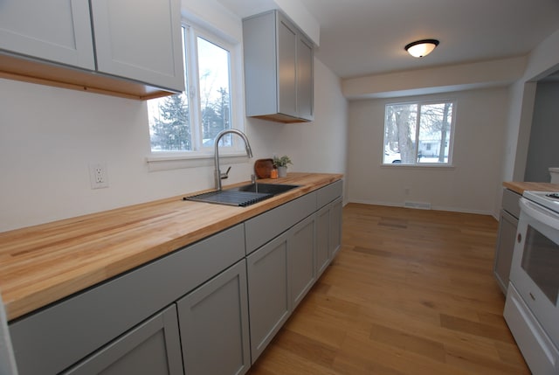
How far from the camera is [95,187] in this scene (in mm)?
1190

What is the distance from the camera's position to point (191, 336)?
934 mm

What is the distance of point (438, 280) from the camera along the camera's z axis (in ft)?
7.68

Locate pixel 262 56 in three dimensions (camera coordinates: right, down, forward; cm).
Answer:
(-14, -107, 206)

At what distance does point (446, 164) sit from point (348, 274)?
11.5 feet

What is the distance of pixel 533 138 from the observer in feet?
13.1

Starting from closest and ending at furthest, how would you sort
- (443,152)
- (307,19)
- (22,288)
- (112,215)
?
1. (22,288)
2. (112,215)
3. (307,19)
4. (443,152)

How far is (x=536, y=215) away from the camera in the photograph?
1380 millimetres

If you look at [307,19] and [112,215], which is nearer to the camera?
[112,215]

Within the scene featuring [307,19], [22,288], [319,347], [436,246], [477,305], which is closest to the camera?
[22,288]

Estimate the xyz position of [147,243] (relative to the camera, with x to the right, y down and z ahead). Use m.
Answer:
(-0.42, 0.18, 0.80)

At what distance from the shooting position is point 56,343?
0.57 metres

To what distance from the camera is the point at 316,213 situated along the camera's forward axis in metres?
2.06

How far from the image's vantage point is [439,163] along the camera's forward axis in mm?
4727

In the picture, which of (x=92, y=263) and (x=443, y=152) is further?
(x=443, y=152)

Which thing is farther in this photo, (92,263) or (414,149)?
(414,149)

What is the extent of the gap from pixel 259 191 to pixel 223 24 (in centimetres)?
130

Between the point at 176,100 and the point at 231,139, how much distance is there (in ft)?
1.97

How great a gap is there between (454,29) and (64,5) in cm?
338

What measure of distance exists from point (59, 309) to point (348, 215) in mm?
4304

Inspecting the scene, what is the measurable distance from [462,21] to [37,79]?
3.43m

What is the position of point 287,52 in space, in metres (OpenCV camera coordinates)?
(0.07, -1.14, 2.14)

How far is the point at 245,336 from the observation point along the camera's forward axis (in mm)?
1260
